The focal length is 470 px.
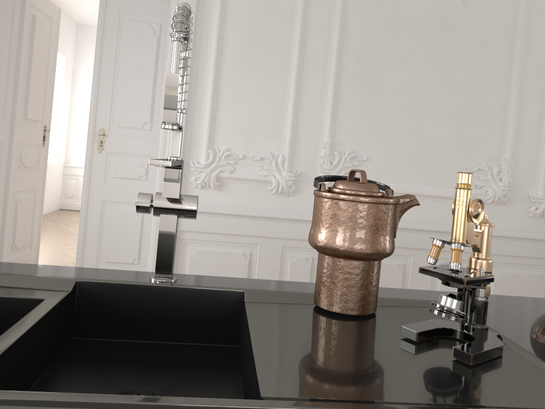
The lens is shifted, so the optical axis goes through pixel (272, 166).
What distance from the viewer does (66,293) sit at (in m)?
0.90

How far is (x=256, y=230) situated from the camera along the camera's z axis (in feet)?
11.2

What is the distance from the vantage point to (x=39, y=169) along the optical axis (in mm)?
4281

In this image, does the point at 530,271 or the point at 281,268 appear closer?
the point at 281,268

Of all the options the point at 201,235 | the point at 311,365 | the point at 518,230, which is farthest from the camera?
the point at 518,230

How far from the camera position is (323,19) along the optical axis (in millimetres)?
3459

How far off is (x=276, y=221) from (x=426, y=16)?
190 centimetres

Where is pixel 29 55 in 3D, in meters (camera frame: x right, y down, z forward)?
(-2.03, -0.93, 3.92)

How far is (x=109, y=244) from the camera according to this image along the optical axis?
3.86 meters

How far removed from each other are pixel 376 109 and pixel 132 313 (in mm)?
2856

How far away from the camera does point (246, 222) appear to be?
3.40 meters

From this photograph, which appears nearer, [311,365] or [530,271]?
[311,365]

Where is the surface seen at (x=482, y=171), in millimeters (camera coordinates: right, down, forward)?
(1614, 34, 3617)

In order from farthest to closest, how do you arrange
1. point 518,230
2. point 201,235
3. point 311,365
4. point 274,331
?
point 518,230, point 201,235, point 274,331, point 311,365

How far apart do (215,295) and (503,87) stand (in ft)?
11.0

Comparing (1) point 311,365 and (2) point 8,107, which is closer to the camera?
(1) point 311,365

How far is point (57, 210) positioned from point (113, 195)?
496 cm

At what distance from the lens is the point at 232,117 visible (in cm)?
340

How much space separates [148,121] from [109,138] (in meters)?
0.34

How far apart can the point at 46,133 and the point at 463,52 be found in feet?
12.0

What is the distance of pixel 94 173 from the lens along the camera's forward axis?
3.84 m

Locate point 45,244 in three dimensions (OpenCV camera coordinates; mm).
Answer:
(-2584, 880, 5356)

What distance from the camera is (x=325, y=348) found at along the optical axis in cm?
74
